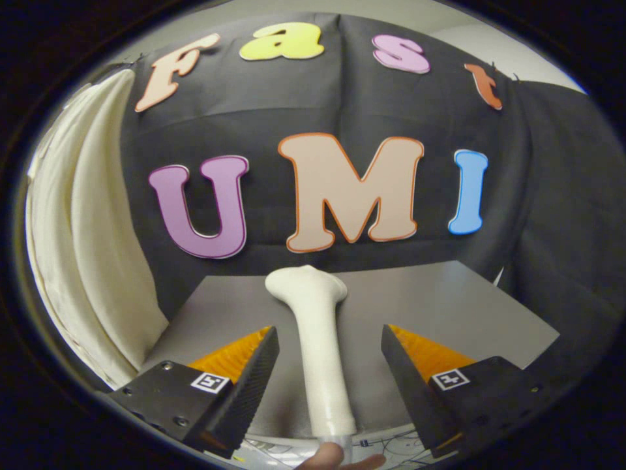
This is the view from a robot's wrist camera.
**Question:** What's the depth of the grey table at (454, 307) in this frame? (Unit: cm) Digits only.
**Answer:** 26.6

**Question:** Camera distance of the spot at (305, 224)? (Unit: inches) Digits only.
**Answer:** 19.4

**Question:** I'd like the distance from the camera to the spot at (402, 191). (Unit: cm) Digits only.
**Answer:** 47.3

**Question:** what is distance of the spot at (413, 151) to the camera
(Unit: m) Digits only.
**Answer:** 0.439

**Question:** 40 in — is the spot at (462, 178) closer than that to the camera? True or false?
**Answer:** True.

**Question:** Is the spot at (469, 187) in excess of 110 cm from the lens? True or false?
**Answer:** False.

